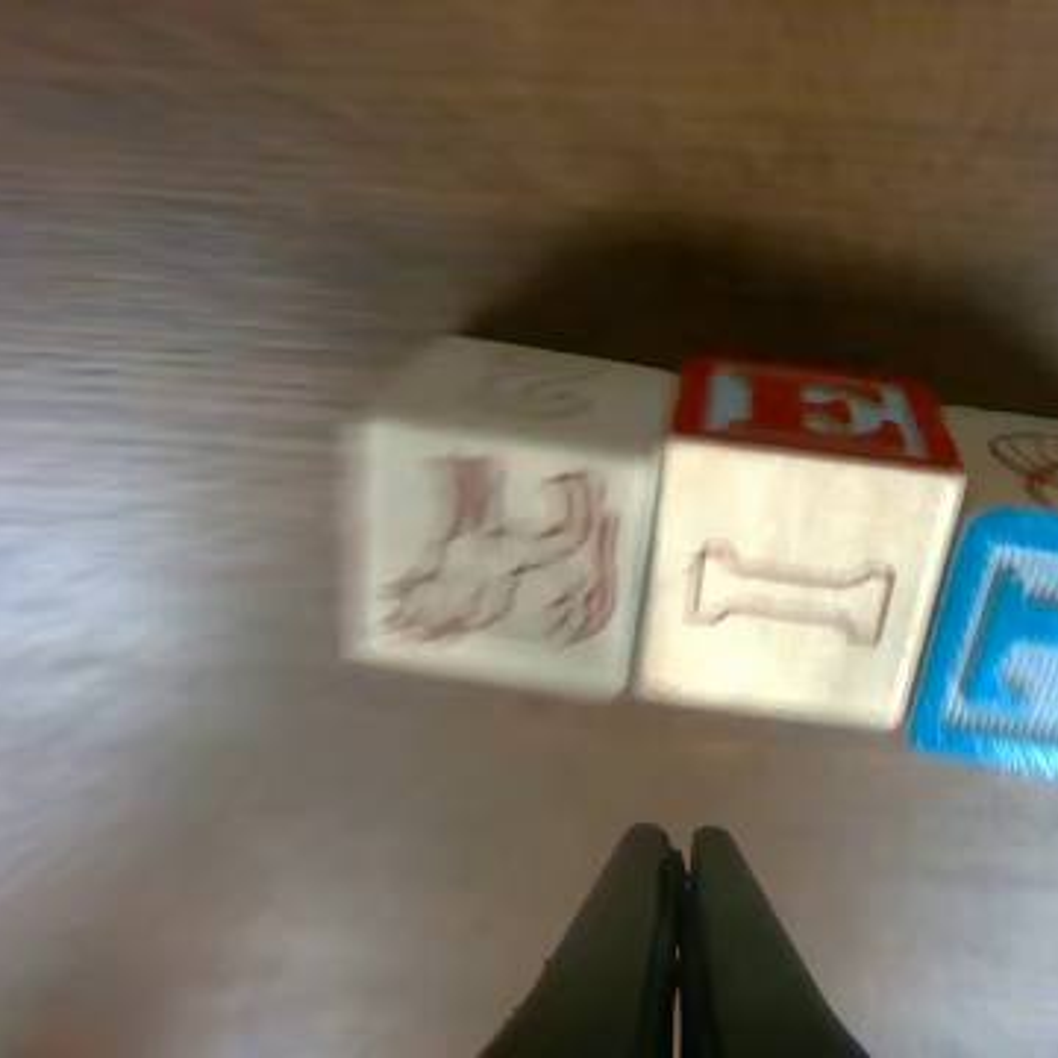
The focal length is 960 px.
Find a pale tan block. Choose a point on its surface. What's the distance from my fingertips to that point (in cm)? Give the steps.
Where the fingertips would meet: pixel (671, 876), depth ≈ 9.5 cm
Pale tan block: pixel (501, 442), depth ≈ 8.9 cm
Ahead = object depth - fingertip depth = 8.9 - 9.5 = -0.6 cm
Right of the fingertips ≈ -1.6 cm
Down from the fingertips ≈ -4.3 cm
Straight-line distance = √(ahead² + right² + down²) = √((-0.6)² + (-1.6)² + (-4.3)²) = 4.6 cm
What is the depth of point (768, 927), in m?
0.071
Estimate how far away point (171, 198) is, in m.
0.111
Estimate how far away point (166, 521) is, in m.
0.131
